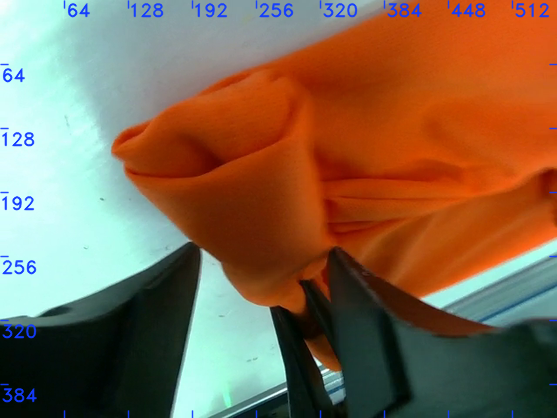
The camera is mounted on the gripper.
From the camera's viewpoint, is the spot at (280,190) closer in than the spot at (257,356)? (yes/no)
yes
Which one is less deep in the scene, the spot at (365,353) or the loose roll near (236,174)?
the spot at (365,353)
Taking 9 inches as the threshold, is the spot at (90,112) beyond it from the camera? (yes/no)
no
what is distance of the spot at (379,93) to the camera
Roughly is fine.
5 inches
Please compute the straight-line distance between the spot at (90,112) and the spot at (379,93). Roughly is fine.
4 inches
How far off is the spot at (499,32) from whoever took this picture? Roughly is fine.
5 inches
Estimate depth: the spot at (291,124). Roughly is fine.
4 inches
